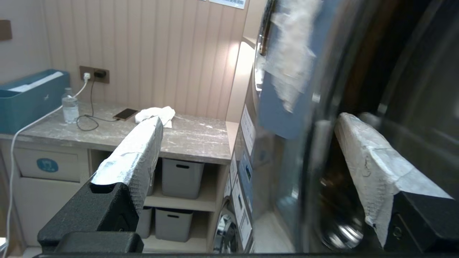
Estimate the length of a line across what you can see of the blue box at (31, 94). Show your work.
Real size ≈ 23.9 cm
Edge pixels: (26, 76), (39, 118)
Apparent size = √((39 - 26)² + (118 - 76)²) = 44 px
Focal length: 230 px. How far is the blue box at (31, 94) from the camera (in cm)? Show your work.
Depth = focal length × real size / apparent size = 230 × 23.9 / 44 = 124.9 cm
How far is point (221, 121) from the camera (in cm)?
168.7
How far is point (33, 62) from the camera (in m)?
1.292
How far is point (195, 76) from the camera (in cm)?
154.5
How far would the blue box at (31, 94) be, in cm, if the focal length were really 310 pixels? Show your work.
Depth = focal length × real size / apparent size = 310 × 23.9 / 44 = 168.4 cm
